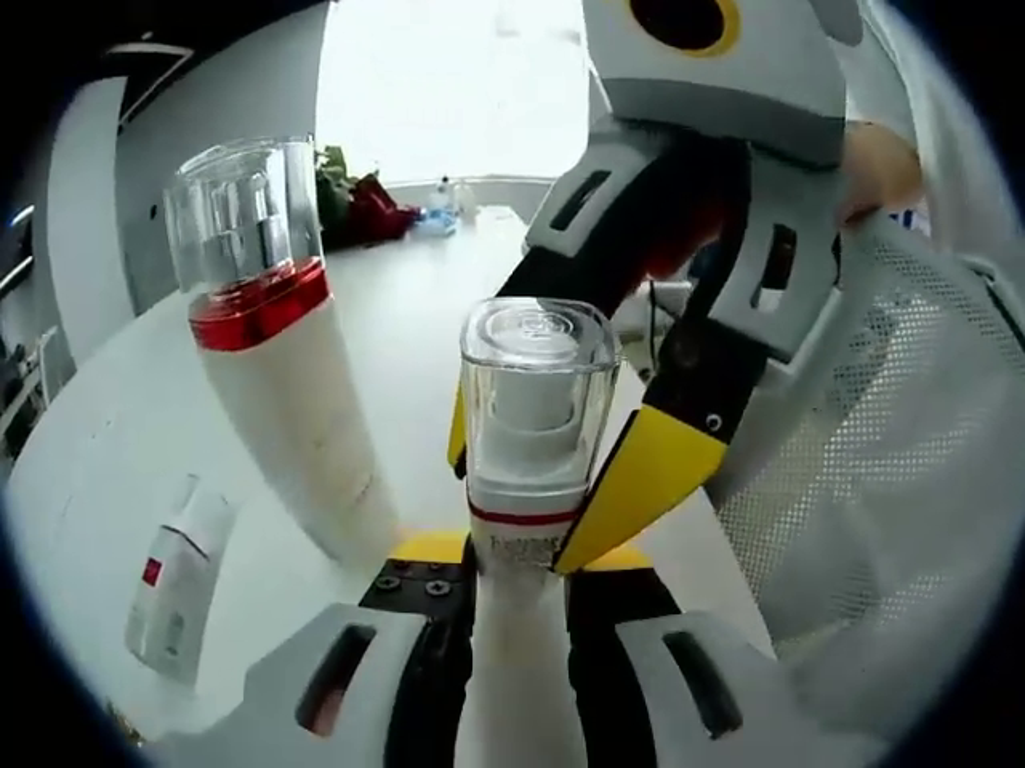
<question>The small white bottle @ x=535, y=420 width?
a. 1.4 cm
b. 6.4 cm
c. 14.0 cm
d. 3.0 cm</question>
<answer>d</answer>
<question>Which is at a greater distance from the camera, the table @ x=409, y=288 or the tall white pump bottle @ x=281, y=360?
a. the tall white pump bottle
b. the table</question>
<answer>b</answer>
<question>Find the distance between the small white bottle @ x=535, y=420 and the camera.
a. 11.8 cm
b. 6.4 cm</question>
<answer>b</answer>
